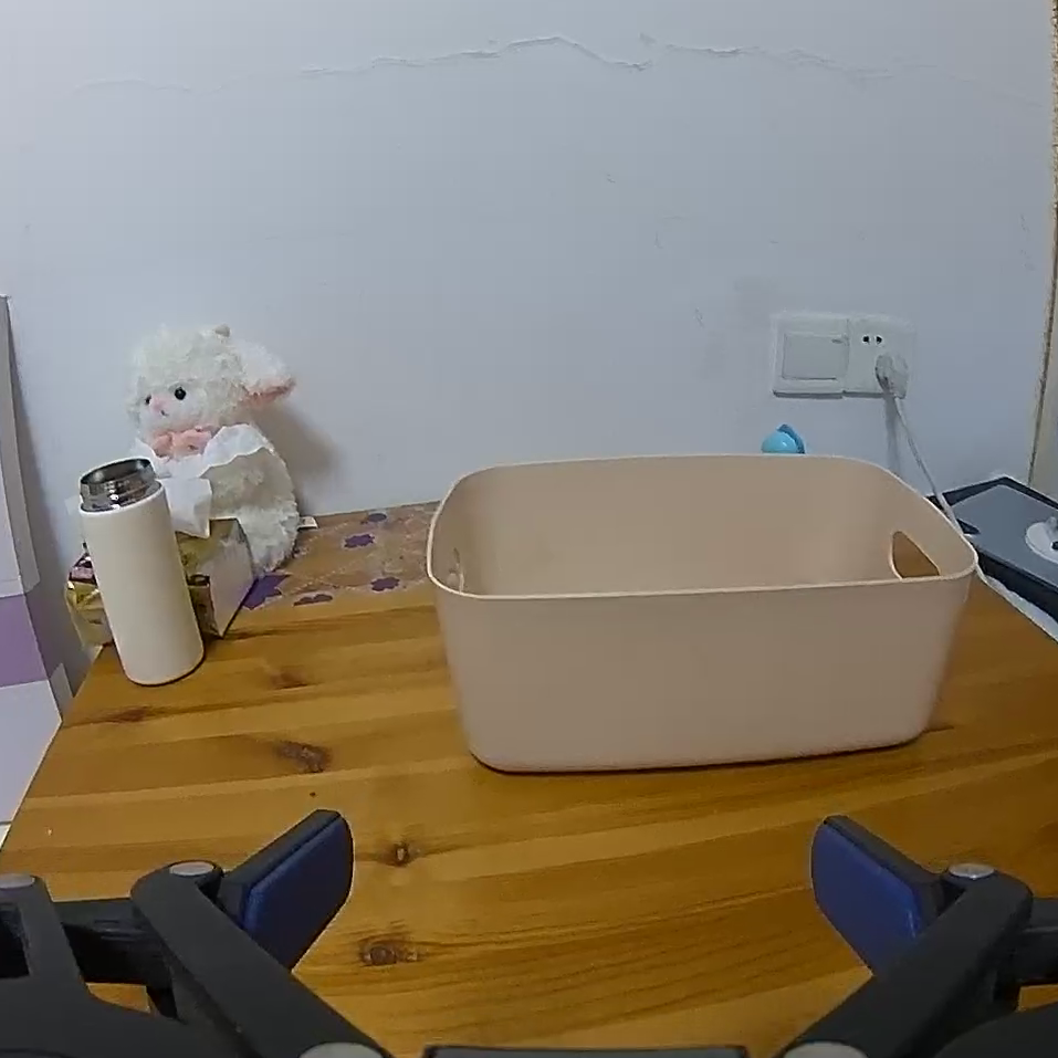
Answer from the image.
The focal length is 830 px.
Q1. To slide the white plush lamb toward the centre of the photo, which side of it should I push, right or left?
A1. left

Q2. If the tissue box at (220,568) must leave the photo by the nearest side, which way does it travel, right or left?
A2. left

Q3. If the two vertical halves of the frame changed places, would the part of the tissue box at (220,568) be found to the right of the centre line?
A3. yes

